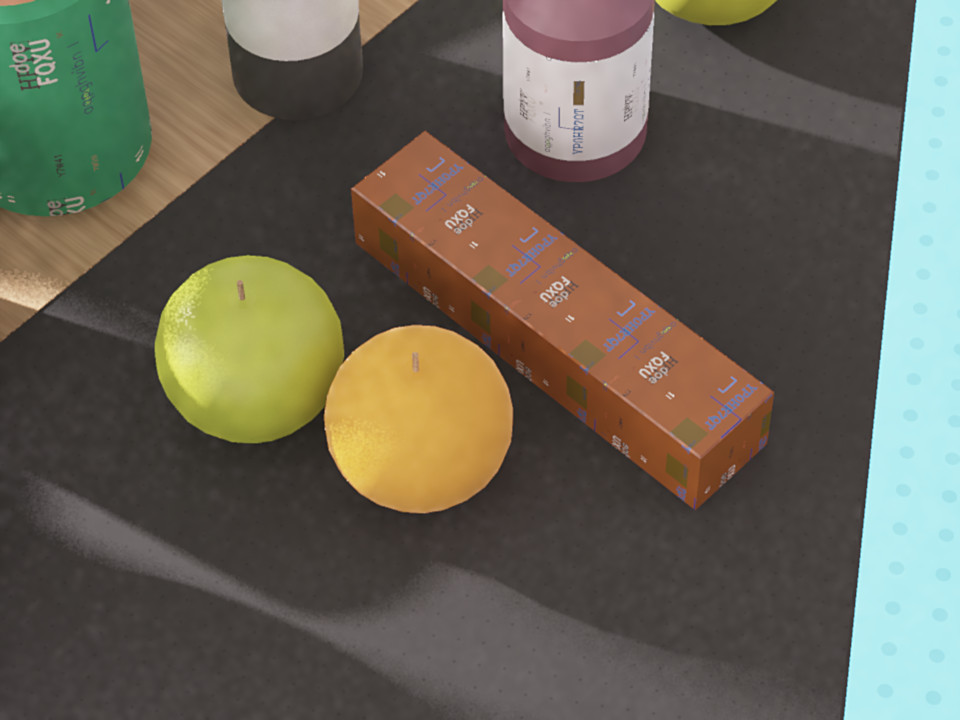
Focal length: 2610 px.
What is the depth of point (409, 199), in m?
1.10
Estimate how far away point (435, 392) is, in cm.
100.8
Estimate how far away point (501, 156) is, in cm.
116.3
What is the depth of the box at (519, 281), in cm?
111.1
